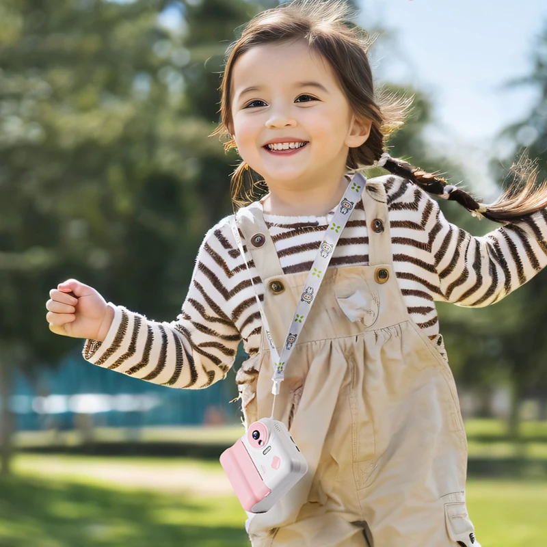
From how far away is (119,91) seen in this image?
9414 mm

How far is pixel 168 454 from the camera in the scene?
18.3 metres

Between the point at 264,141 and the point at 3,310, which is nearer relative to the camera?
the point at 264,141

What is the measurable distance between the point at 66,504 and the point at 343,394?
32.3ft

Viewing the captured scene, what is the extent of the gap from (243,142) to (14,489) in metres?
10.8

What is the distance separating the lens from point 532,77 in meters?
6.59

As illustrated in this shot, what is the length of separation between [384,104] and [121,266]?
1175 centimetres

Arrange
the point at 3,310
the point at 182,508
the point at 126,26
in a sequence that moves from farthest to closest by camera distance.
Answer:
the point at 182,508 → the point at 3,310 → the point at 126,26

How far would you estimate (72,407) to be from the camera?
21.9 meters

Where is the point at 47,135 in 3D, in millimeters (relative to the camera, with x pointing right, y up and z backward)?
(-2008, 1224, -8062)

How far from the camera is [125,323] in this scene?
71.6 inches

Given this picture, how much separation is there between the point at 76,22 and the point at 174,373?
19.5 feet

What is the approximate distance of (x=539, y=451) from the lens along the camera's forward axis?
18875 millimetres

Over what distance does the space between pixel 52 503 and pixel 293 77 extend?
9.87m

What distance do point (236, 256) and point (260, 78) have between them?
354 mm

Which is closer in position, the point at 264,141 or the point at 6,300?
the point at 264,141

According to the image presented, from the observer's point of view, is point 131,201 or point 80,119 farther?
point 131,201

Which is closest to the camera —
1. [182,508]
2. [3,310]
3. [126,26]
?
[126,26]

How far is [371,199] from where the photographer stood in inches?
70.8

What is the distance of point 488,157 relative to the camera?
5.79m

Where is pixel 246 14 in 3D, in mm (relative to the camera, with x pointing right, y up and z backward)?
(-379, 3640, -12727)

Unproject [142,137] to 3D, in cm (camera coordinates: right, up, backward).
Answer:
(-124, 129, -861)

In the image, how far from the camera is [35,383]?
19938 millimetres
